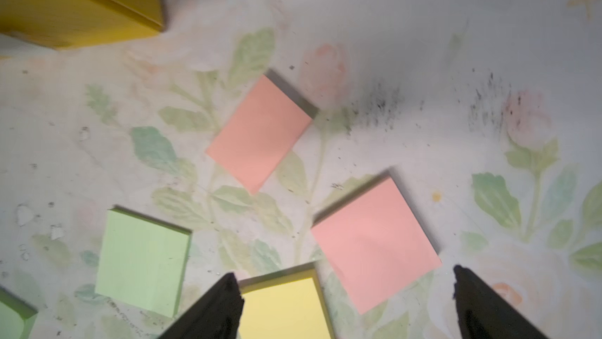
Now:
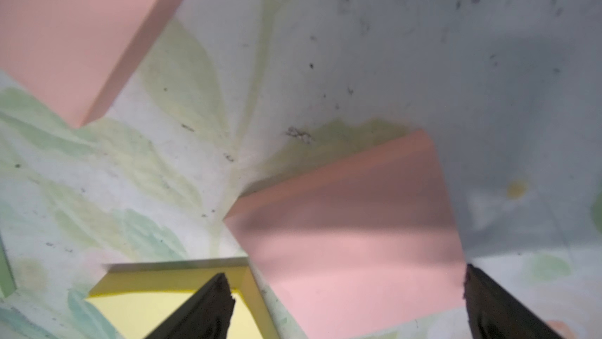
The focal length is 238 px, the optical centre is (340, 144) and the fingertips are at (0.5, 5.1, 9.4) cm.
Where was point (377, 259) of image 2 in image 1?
[380, 241]
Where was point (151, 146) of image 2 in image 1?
[274, 202]
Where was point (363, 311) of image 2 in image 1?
[380, 281]
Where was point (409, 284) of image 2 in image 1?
[399, 255]
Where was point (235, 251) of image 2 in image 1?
[307, 258]
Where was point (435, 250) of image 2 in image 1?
[410, 233]
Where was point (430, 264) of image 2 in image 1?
[410, 241]
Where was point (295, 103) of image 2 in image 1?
[334, 173]
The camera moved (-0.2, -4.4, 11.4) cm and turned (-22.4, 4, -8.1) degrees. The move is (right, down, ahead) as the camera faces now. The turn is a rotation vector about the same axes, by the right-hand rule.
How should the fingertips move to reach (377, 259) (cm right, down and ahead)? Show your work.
Same point in image 1: (380, 241)
Lens distortion: small
Corrected for the turn = (380, 241) rotated by (22.4, -4, 8.1) degrees = (354, 146)
Disparity in y = 146 - 259 = -113 px
Pixels from centre = 146 - 144 = 2 px
Depth = (focal length × move down - pixels from centre × move ahead) / disparity = (238 × (-4.4) - 2 × 11.4) / (-113) = (-1047.2 - 22.8) / (-113) = -1070 / (-113) = 9.5 cm
Right of the camera ≈ 1.4 cm
Down from the camera ≈ 4.3 cm
From the fingertips = (right, down, depth) - fingertips = (1.4, 4.3, 9.5) - (0.5, 5.1, 9.4) = (0.9, -0.8, 0.1) cm
If I closed now, would that point be between the fingertips? yes
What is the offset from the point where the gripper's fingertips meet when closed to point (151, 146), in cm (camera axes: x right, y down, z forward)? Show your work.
Same point in image 1: (274, 202)
Lens distortion: small
Corrected for the turn = (274, 202) rotated by (22.4, -4, 8.1) degrees = (255, 97)
Disparity in x = 255 - 151 = 104 px
Pixels from centre = 255 - 340 = -85 px
Depth = (focal length × move right - pixels from centre × move ahead) / disparity = (238 × (-0.2) - (-85) × 11.4) / 104 = (-47.6 - (-969)) / 104 = 921.4 / 104 = 8.9 cm
Right of the camera = (x - centre x) × depth / focal length = (151 - 340) × 8.9 / 238 = -7.1 cm
Down from the camera = (y - centre y) × depth / focal length = (146 - 144) × 8.9 / 238 = 0.1 cm
From the fingertips = (right, down, depth) - fingertips = (-7.1, 0.1, 8.9) - (0.5, 5.1, 9.4) = (-7.6, -5.0, -0.5) cm
If I closed now, would that point be between the fingertips? no
